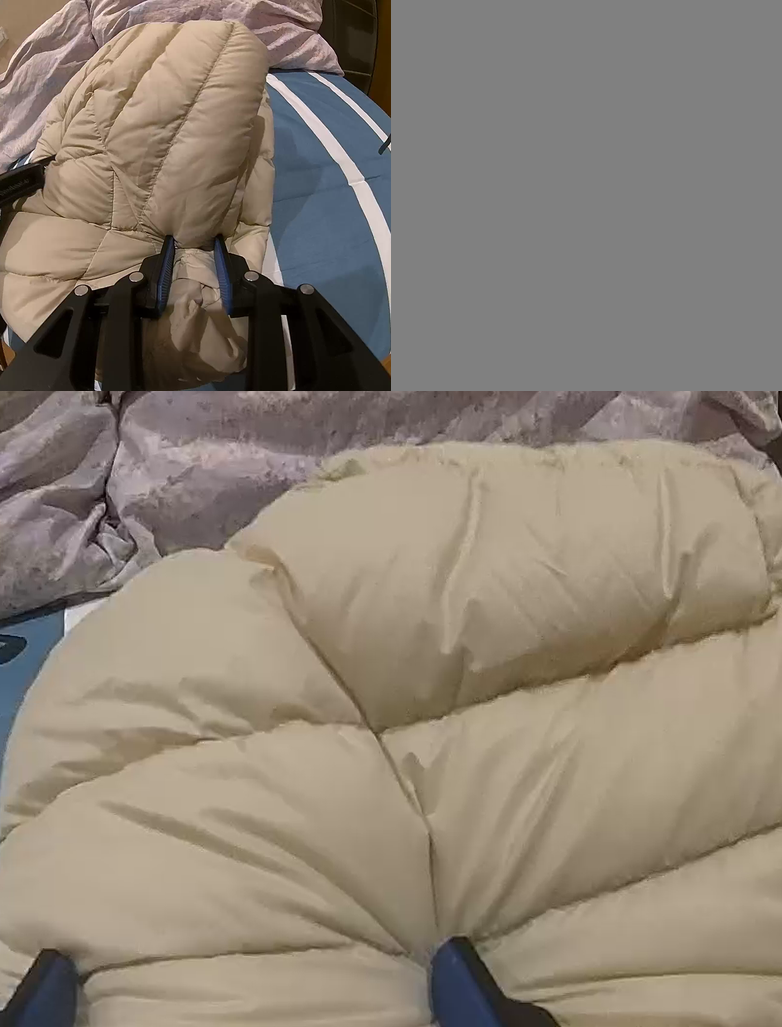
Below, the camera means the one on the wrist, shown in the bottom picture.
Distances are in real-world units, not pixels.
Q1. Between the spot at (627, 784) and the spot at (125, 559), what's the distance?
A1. 309 millimetres

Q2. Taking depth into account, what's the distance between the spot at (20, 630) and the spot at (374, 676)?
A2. 267 millimetres

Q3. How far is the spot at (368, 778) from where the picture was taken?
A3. 119 millimetres

